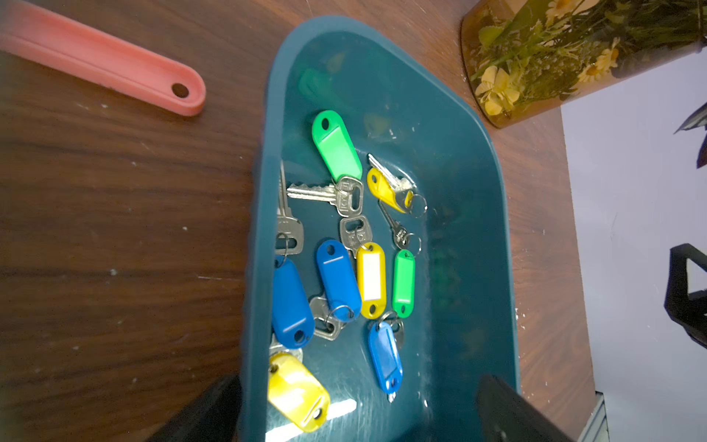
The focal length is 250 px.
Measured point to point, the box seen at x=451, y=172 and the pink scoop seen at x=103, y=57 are 8 in apart.
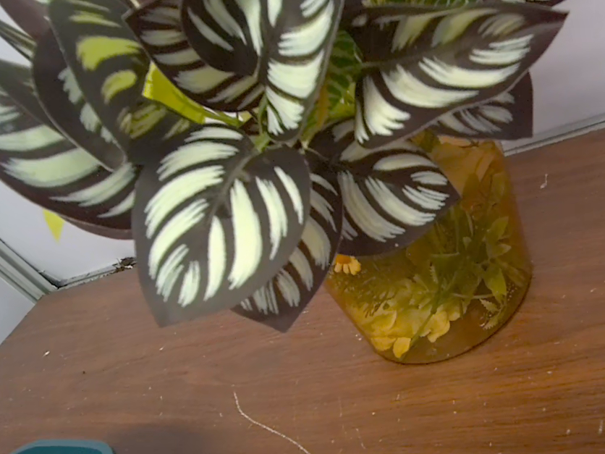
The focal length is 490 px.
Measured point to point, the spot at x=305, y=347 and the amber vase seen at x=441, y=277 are 7 in apart.
